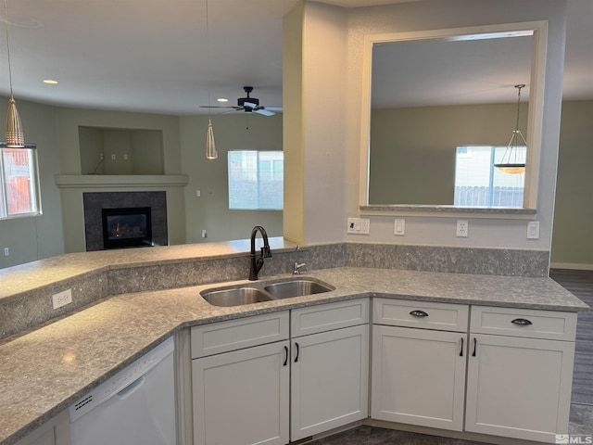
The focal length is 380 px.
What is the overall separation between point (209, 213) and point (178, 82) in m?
3.44

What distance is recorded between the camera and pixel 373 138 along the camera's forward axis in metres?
6.14

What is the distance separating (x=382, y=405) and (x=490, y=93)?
4.65m

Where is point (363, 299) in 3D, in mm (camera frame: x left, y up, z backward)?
(-388, -447, -2203)

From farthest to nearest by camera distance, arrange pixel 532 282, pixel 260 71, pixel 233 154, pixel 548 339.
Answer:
pixel 233 154 → pixel 260 71 → pixel 532 282 → pixel 548 339

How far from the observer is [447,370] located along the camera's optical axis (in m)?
2.15

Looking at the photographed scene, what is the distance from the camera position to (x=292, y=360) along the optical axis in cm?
203

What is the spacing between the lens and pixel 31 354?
4.63ft

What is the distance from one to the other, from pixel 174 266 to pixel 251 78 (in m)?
3.26

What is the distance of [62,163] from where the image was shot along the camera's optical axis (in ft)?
22.9

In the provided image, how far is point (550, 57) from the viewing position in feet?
7.71

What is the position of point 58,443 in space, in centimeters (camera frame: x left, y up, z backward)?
(73, -68, -117)

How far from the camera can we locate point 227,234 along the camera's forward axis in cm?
789

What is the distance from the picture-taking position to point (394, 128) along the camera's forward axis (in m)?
6.20

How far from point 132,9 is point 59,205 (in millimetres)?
5409

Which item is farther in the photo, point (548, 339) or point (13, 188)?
point (13, 188)

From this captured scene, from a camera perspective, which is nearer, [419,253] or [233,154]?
[419,253]

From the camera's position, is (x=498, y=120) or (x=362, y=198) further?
(x=498, y=120)

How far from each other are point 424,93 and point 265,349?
449 centimetres

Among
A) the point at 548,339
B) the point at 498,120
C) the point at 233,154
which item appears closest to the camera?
the point at 548,339

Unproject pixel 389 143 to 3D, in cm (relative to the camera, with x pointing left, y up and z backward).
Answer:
(-152, 129, -621)

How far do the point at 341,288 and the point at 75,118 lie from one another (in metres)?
6.78

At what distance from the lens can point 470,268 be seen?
257 cm
